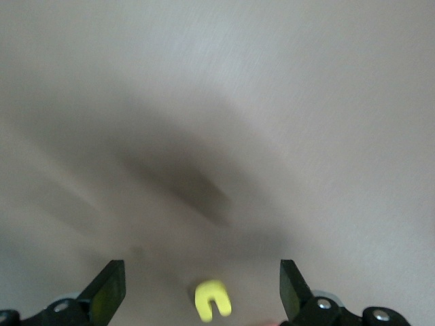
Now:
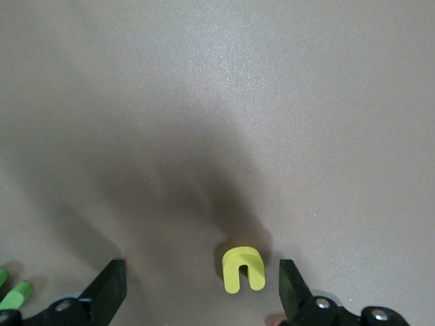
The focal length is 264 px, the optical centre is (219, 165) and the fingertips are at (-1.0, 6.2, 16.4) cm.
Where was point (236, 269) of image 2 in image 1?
[204, 301]
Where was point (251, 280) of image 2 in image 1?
[220, 309]
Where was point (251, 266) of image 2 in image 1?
[219, 299]
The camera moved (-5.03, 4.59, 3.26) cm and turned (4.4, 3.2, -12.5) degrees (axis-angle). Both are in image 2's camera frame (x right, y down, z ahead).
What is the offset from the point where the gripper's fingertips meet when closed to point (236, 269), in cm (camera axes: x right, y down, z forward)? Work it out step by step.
Same point in image 1: (204, 301)
Lens distortion: small
With the camera's turn undone = (204, 301) rotated by (-4.4, -3.2, 12.5) degrees = (155, 320)
Disparity in x = 155 − 236 = -81 px
Pixels from centre = 155 − 219 = -64 px
Depth = (focal length × move right − pixels from centre × move ahead) ÷ disparity = (264 × (-5.03) − (-64) × 3.26) ÷ (-81) = (-1327.92 − (-208.64)) ÷ (-81) = -1119.28 ÷ (-81) = 13.8 cm
Right of the camera = (x − centre x) × depth ÷ focal length = (236 − 219) × 13.8 ÷ 264 = 0.9 cm
Down from the camera = (y − centre y) × depth ÷ focal length = (269 − 165) × 13.8 ÷ 264 = 5.4 cm
From the fingertips = (right, down, depth) − fingertips = (0.9, 5.4, 13.8) − (-1.0, 6.2, 16.4) = (1.9, -0.8, -2.6) cm
Between the fingers? maybe
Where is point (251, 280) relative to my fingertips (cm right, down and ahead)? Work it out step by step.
Same point in image 1: (220, 309)
Lens distortion: small
With the camera's turn undone = (220, 309) rotated by (-4.4, -3.2, 12.5) degrees = (170, 332)
Disparity in x = 170 − 251 = -81 px
Pixels from centre = 170 − 219 = -49 px
Depth = (focal length × move right − pixels from centre × move ahead) ÷ disparity = (264 × (-5.03) − (-49) × 3.26) ÷ (-81) = (-1327.92 − (-159.74)) ÷ (-81) = -1168.18 ÷ (-81) = 14.4 cm
Right of the camera = (x − centre x) × depth ÷ focal length = (251 − 219) × 14.4 ÷ 264 = 1.7 cm
Down from the camera = (y − centre y) × depth ÷ focal length = (280 − 165) × 14.4 ÷ 264 = 6.3 cm
From the fingertips = (right, down, depth) − fingertips = (1.7, 6.3, 14.4) − (-1.0, 6.2, 16.4) = (2.7, 0.1, -2.0) cm
Between the fingers? maybe
